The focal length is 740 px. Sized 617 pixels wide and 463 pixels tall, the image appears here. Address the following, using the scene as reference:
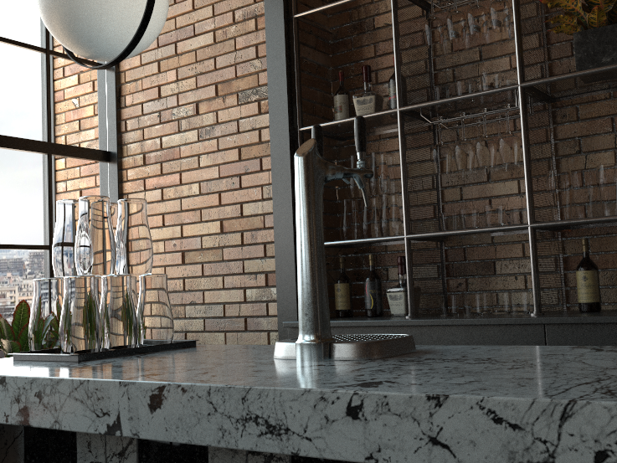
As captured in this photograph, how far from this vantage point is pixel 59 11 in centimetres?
185

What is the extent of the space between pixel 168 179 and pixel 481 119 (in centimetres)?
176

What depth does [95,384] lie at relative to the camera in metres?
1.40

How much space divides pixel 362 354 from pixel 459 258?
2098 millimetres

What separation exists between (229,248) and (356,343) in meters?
2.38

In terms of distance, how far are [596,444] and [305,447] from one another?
0.43 metres

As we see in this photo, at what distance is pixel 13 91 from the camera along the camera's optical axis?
392 centimetres

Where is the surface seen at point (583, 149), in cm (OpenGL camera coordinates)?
(119, 35, -317)

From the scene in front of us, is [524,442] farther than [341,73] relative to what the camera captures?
No

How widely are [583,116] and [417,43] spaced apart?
36.6 inches

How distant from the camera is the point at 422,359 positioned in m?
1.44

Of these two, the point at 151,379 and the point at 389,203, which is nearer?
the point at 151,379

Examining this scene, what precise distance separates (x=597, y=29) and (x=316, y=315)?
1960mm

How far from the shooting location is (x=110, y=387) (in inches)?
54.1

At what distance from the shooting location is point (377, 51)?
12.5ft

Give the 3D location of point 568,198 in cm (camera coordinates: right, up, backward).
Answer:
(104, 13, -292)

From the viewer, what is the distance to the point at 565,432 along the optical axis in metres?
0.88

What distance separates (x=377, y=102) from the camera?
11.6 ft

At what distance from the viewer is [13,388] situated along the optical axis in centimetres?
155

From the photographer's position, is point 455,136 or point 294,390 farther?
point 455,136

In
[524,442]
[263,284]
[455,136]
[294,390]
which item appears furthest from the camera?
[263,284]

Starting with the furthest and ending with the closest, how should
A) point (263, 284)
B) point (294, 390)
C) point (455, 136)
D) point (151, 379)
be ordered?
point (263, 284), point (455, 136), point (151, 379), point (294, 390)

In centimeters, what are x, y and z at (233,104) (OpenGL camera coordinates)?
(-39, 66, -386)
